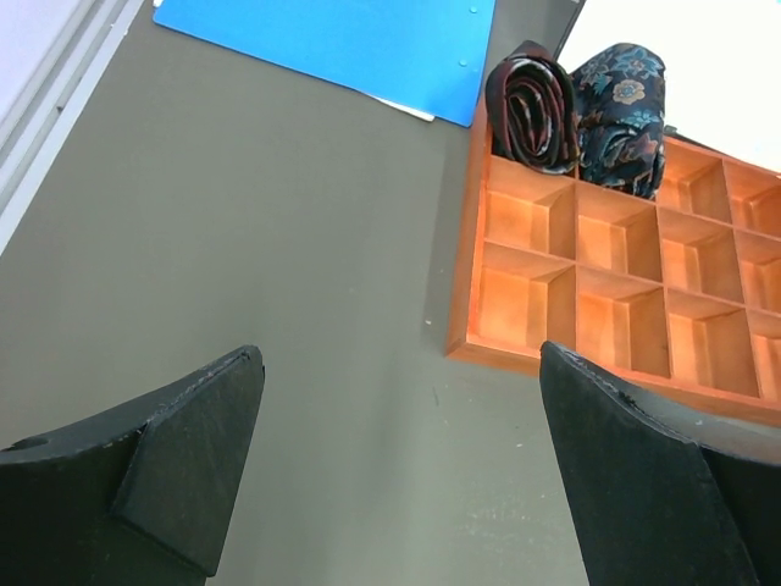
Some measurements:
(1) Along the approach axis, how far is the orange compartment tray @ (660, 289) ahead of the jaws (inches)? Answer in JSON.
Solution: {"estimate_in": 7.2}
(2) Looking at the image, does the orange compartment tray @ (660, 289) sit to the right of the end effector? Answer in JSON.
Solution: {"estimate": true}
